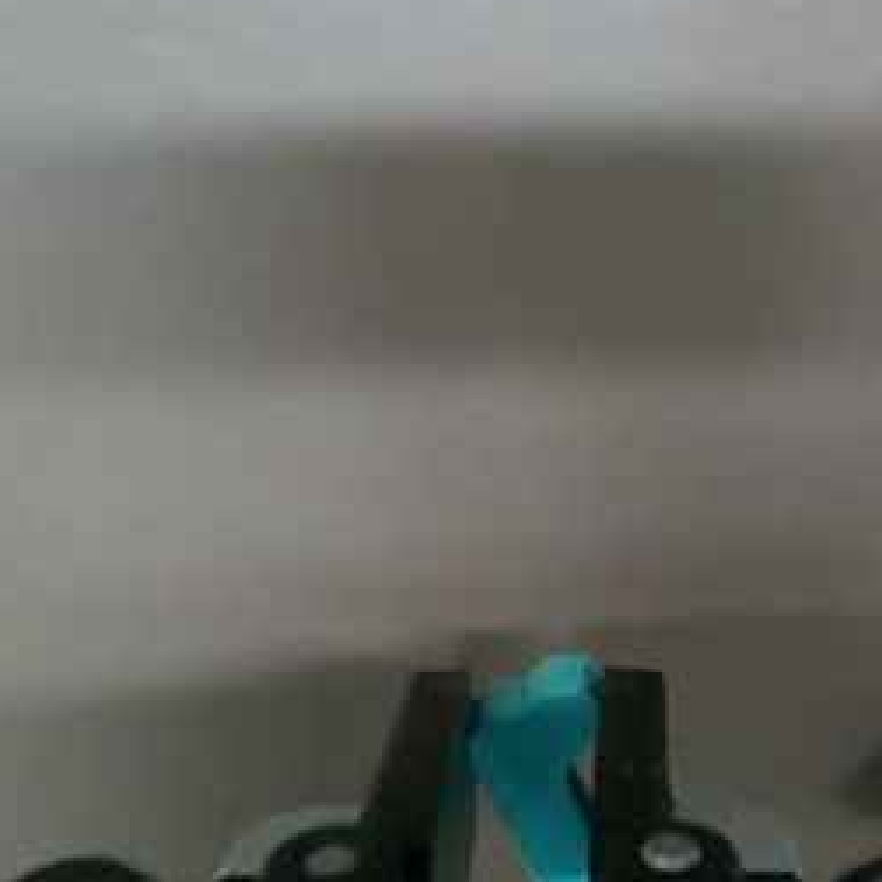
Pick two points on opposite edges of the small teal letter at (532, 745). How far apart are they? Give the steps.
Actual size ≈ 2.4 cm
Endpoints: (525, 871), (538, 661)
Apparent size = √((538 - 525)² + (871 - 661)²) = 210 px
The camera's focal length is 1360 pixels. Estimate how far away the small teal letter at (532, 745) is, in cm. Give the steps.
Depth = focal length · actual size / apparent size = 1360 · 2.4 / 210 = 15.5 cm
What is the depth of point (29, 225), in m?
0.16
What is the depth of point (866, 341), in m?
0.17
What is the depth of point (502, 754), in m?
0.16
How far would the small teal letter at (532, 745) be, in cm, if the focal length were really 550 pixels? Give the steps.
Depth = focal length · actual size / apparent size = 550 · 2.4 / 210 = 6.3 cm
